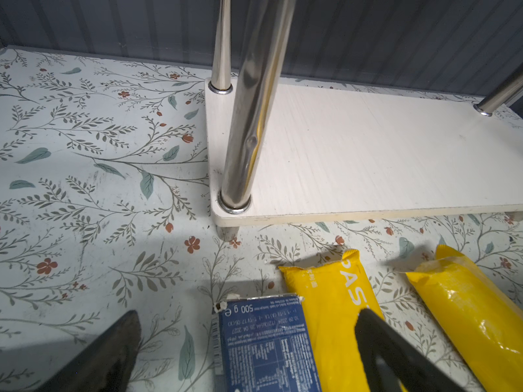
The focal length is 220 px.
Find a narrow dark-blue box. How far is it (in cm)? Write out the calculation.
Pixel: (266, 343)
Edges: (221, 351), (310, 342)
Size in pixels = sqrt((310 - 221)^2 + (351 - 342)^2) = 89 px
True size: about 6.9 cm
Distance = focal length * true size / size in pixels = 220 * 6.9 / 89 = 17.1 cm
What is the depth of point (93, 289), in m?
0.20
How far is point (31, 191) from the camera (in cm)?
23.1
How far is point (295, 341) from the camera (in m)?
0.17
